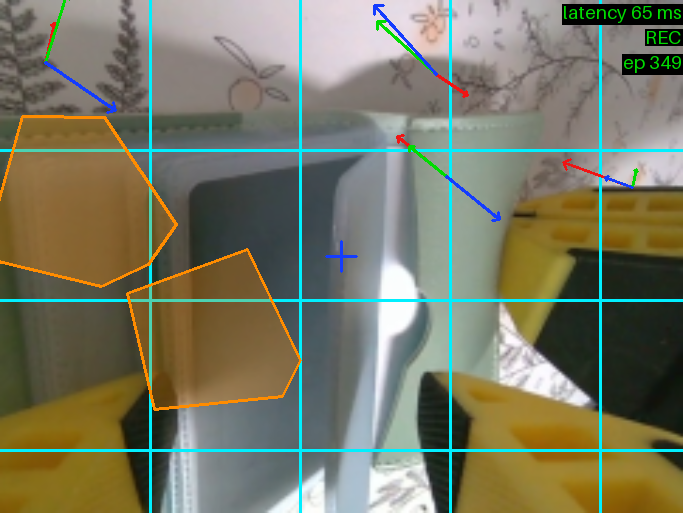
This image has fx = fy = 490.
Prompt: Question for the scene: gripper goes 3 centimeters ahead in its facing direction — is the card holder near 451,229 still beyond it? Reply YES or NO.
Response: YES.

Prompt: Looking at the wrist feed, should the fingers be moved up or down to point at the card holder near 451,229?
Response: up

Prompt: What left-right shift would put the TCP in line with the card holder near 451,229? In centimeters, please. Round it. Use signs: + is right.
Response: 4

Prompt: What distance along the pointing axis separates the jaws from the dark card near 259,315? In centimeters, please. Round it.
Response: 2

